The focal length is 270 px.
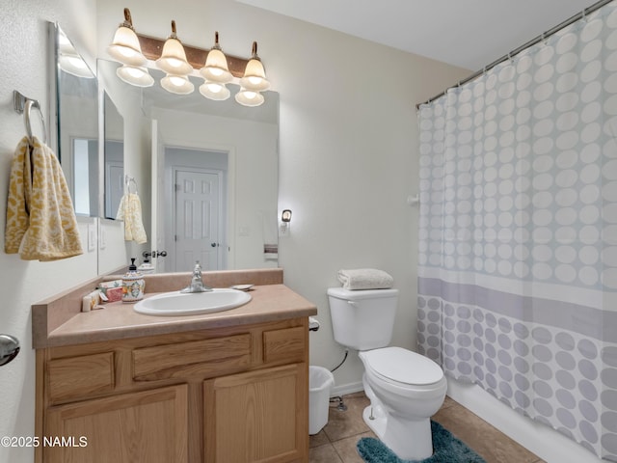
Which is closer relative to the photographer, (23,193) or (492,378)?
(23,193)

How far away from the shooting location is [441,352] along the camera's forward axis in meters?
1.92

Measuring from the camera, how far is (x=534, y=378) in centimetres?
137

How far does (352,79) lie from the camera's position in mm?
1942

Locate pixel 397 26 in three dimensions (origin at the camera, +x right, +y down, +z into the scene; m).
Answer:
(0.61, -1.40, 1.84)

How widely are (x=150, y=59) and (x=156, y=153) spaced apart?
0.51 meters

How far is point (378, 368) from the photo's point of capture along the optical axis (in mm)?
1427

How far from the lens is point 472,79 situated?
1.71m

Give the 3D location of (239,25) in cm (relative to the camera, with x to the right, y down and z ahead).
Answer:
(-42, -125, 164)

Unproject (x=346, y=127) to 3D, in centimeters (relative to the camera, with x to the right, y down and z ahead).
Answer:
(27, -74, 193)

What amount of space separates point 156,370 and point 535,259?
177cm

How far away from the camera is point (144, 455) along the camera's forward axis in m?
0.97

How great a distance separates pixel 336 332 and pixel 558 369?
113 cm

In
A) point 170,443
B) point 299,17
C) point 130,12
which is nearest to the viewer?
point 170,443

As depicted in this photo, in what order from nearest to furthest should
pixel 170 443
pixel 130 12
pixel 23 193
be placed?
pixel 23 193, pixel 170 443, pixel 130 12

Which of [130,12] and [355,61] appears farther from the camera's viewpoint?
[355,61]

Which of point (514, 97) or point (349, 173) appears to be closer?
point (514, 97)

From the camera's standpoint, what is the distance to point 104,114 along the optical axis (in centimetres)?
138

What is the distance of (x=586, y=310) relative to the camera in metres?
1.17

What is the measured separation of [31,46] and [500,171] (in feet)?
6.86

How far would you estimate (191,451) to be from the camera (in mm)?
1049

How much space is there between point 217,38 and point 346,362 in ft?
7.20

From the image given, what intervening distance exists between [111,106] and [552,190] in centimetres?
225
